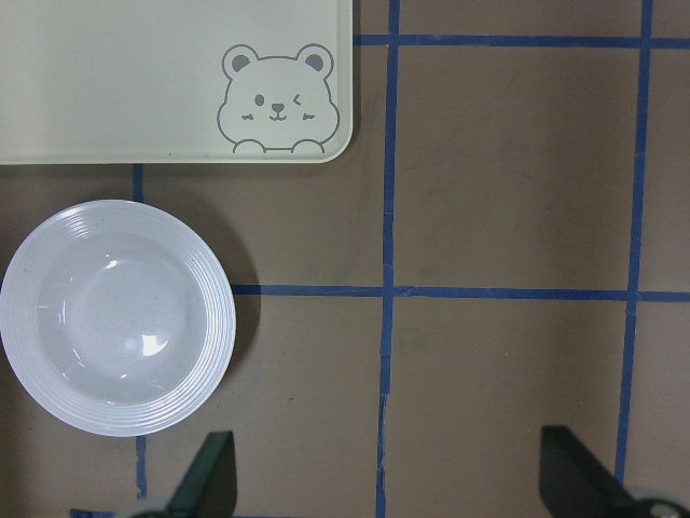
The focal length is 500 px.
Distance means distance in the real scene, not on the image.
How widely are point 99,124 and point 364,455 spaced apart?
418 mm

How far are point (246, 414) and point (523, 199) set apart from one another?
347mm

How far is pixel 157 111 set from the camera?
0.479 metres

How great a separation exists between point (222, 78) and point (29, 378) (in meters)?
0.338

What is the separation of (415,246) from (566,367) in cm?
19.4

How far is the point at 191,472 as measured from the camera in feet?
0.406

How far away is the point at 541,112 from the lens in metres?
0.474

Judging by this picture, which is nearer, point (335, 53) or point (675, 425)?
point (335, 53)

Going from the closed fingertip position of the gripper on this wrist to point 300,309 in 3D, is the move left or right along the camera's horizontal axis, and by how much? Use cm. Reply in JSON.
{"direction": "left", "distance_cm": 5.8}

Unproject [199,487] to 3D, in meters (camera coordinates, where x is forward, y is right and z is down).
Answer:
(0.117, -0.034, 0.053)

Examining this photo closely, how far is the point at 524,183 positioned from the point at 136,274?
38.5 cm

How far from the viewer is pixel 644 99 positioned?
0.471m

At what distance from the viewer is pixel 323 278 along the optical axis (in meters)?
0.493

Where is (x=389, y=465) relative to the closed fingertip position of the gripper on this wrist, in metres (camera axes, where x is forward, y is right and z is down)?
(0.349, 0.032, 0.151)

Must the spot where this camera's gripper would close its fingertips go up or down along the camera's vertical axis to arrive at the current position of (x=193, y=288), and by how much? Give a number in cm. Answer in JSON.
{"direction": "up", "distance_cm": 3.1}

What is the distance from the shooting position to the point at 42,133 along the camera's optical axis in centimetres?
48.2

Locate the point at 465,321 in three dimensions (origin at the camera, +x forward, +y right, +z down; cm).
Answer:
(49.5, 11.7, 6.0)

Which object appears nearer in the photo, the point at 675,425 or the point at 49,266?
the point at 49,266

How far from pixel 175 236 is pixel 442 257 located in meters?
0.253

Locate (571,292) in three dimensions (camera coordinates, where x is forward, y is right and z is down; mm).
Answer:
(491, 221, 32)

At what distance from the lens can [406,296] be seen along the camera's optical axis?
49.4 cm

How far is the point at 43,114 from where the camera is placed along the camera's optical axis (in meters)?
0.481

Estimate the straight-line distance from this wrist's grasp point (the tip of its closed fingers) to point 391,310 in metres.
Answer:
0.336

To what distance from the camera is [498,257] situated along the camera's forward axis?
0.489 metres

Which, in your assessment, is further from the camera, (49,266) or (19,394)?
(19,394)
